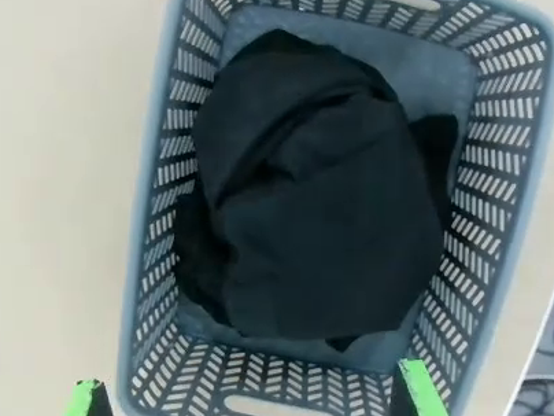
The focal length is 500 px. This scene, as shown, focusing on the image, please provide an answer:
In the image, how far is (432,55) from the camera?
1.196ft

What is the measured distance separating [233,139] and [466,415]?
334 mm

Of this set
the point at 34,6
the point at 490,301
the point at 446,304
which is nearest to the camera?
the point at 490,301

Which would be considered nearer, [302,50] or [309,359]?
[302,50]

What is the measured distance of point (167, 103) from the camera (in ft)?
0.892

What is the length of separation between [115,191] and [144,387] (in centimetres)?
16.4

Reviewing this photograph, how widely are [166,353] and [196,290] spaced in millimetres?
55

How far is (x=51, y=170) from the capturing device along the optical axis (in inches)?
15.68

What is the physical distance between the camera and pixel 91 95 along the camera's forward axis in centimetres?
38.5

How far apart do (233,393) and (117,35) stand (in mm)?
295

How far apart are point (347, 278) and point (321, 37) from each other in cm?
18.3

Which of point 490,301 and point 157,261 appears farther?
point 157,261

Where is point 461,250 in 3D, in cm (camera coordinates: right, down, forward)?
(13.2, 2.9, 34.1)

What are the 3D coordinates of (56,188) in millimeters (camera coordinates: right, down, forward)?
(-188, -19, 401)

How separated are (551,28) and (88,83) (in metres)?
0.340

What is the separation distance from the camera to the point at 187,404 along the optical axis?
12.57 inches

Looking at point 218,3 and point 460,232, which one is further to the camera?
point 460,232

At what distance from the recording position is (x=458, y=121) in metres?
0.372

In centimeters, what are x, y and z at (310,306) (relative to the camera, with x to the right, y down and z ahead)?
(2.2, 6.4, 31.9)

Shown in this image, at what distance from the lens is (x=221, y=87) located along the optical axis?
325mm

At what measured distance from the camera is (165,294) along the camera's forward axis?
0.356 m

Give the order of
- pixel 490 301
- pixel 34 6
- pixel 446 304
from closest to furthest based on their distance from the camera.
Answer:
pixel 490 301 → pixel 446 304 → pixel 34 6

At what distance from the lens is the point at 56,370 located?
43.3 cm
